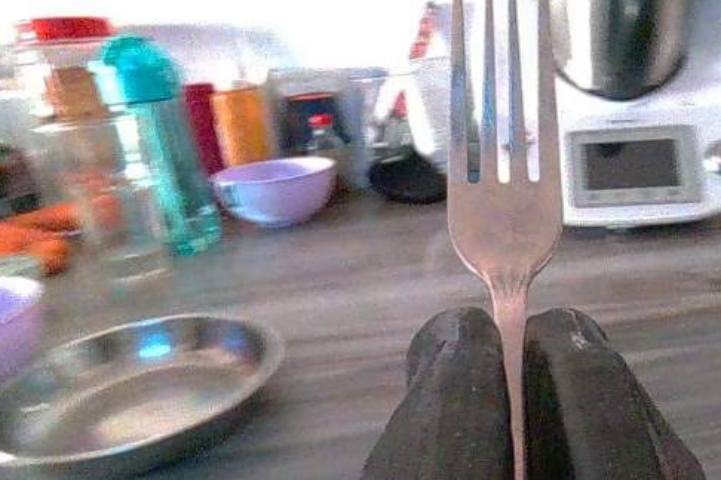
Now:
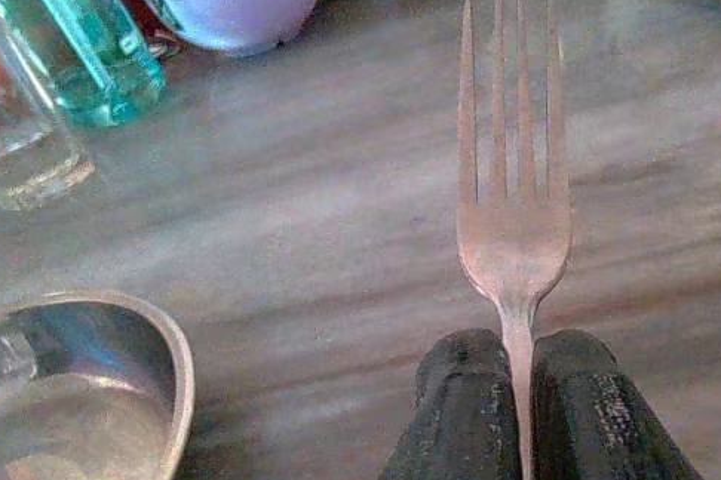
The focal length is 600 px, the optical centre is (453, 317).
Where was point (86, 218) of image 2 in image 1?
[175, 296]
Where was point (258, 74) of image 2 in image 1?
[282, 238]
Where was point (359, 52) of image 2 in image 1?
[348, 234]
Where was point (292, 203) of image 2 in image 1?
[307, 297]
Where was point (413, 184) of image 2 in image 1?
[376, 293]
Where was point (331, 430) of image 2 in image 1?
[331, 372]
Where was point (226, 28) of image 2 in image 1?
[267, 210]
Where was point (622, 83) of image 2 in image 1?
hidden
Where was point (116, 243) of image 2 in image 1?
[199, 308]
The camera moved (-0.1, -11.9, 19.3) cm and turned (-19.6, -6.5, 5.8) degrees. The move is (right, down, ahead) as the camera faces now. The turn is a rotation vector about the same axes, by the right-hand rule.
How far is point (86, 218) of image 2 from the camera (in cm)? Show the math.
Match in image 1: (175, 296)
Lens distortion: small
Without the rotation = (175, 296) rotated by (19.6, 6.5, -5.8) degrees = (228, 112)
Shift in x = 228 - 86 = 142 px
Pixels from centre = 228 - 453 = -225 px
Depth = (focal length * move right - pixels from centre * move ahead) / shift = (600 * (-0.1) - (-225) * 19.3) / 142 = (-60 - (-4342.5)) / 142 = 4282.5 / 142 = 30.2 cm
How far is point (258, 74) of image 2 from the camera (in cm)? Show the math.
Match in image 1: (282, 238)
Lens distortion: small
Without the rotation = (282, 238) rotated by (19.6, 6.5, -5.8) degrees = (322, 33)
Shift in x = 322 - 258 = 64 px
Pixels from centre = 322 - 453 = -131 px
Depth = (focal length * move right - pixels from centre * move ahead) / shift = (600 * (-0.1) - (-131) * 19.3) / 64 = (-60 - (-2528.3)) / 64 = 2468.3 / 64 = 38.6 cm
